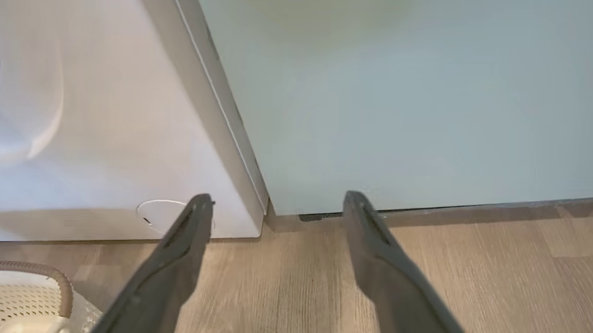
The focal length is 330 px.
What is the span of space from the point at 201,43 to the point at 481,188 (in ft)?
1.136

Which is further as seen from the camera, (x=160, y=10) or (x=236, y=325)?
(x=236, y=325)

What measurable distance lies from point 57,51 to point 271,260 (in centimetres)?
38.3

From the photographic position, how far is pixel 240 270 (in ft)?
1.620

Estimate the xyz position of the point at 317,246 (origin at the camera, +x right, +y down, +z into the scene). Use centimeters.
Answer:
(3.2, 12.3, 50.3)

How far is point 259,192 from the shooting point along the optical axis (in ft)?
1.437

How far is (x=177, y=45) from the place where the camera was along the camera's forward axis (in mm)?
243

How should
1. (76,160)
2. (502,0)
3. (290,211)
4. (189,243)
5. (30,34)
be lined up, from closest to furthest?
(189,243) → (502,0) → (30,34) → (76,160) → (290,211)

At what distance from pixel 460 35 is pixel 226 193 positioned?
11.51 inches

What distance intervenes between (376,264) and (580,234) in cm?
54.4

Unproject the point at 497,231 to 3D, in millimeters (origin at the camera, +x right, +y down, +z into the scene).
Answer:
(290, 93, 484)

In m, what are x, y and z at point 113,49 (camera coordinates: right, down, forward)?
(-0.143, -0.092, 0.237)

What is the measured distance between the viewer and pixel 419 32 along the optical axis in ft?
0.765

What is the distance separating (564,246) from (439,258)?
16.8 centimetres

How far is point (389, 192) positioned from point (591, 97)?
205 mm

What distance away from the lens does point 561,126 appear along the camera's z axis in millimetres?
308

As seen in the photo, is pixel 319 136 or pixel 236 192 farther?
pixel 236 192

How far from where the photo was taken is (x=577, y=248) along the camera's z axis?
0.453 meters

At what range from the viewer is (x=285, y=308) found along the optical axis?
1.474ft

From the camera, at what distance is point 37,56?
25.9 centimetres

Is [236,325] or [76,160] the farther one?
[236,325]

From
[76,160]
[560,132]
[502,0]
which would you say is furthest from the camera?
[76,160]

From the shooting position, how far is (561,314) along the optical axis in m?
0.404
